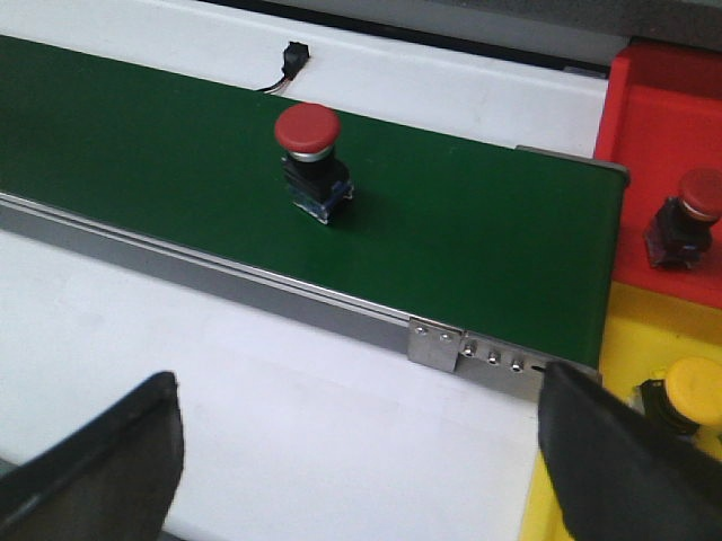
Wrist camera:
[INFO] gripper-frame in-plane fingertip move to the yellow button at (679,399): 17 cm right; 10 cm down.
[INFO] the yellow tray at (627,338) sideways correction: 18 cm right.
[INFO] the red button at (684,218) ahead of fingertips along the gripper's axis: 26 cm.
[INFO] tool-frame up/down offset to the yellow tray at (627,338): 12 cm down.
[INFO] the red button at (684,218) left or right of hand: Right.
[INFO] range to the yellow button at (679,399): 30 cm.
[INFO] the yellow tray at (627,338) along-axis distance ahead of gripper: 25 cm.
